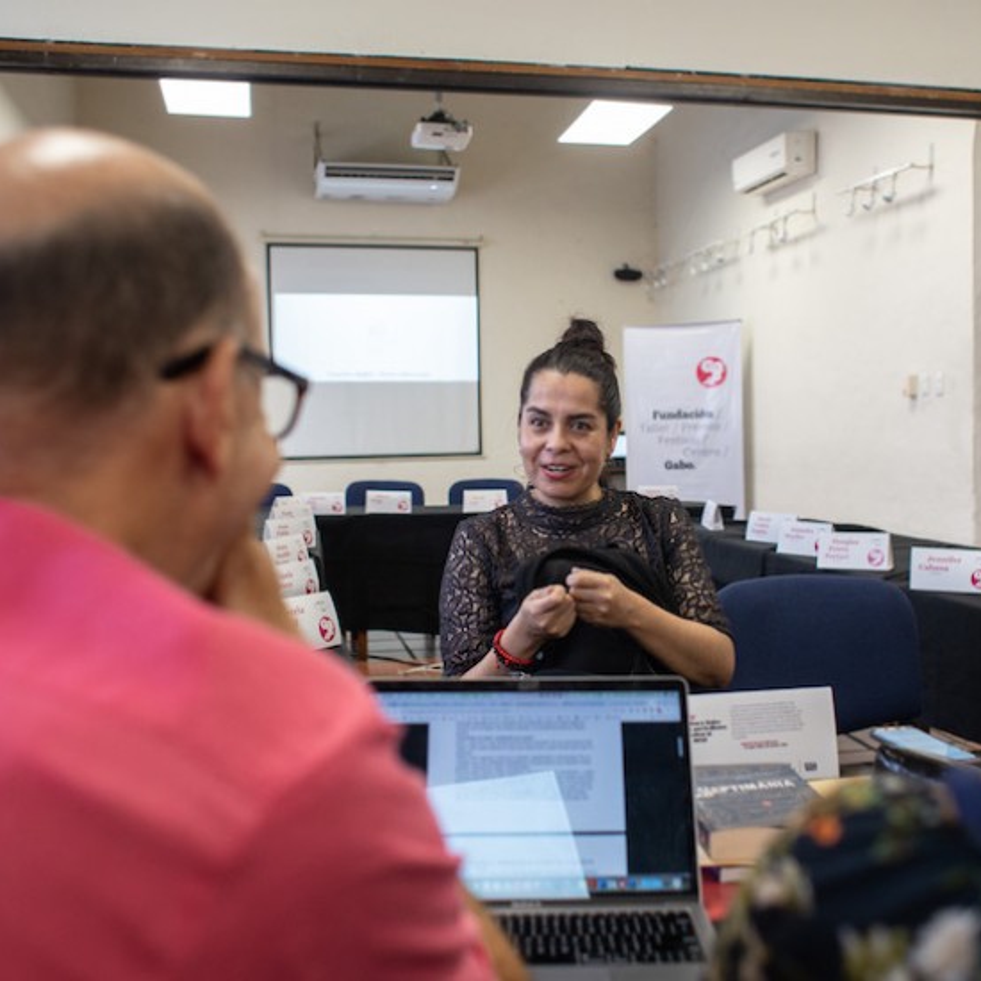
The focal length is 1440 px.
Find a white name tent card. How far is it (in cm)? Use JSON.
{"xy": [766, 730], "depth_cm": 190.6}
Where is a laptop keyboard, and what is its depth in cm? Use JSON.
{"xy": [603, 937], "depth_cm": 148.0}
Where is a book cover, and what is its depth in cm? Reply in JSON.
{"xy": [744, 808], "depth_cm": 173.1}
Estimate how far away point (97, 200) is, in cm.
97.9
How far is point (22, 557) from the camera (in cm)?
94.4
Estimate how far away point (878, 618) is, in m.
2.568
